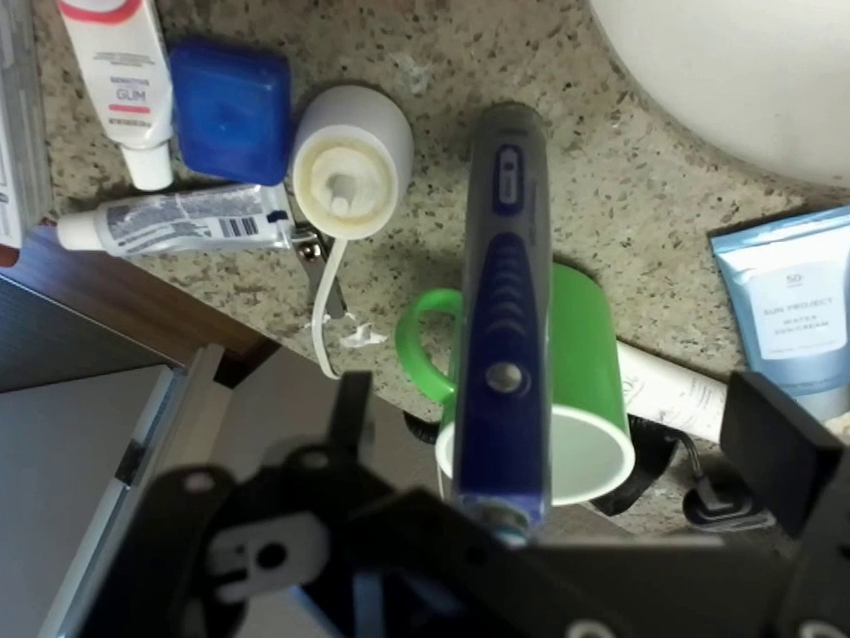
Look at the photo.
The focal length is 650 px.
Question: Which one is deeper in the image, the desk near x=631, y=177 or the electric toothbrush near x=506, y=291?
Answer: I'd go with the desk.

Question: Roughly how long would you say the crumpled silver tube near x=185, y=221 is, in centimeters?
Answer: close to 10.2 centimeters

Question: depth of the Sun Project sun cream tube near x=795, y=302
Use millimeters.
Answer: I'd estimate 283 millimeters.

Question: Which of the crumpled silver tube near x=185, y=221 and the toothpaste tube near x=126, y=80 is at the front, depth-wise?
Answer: It looks like the toothpaste tube is nearer.

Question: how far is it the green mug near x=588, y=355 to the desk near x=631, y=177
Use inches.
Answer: approx 2.9 inches

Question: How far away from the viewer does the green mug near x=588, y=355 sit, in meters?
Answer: 0.255 meters or so.

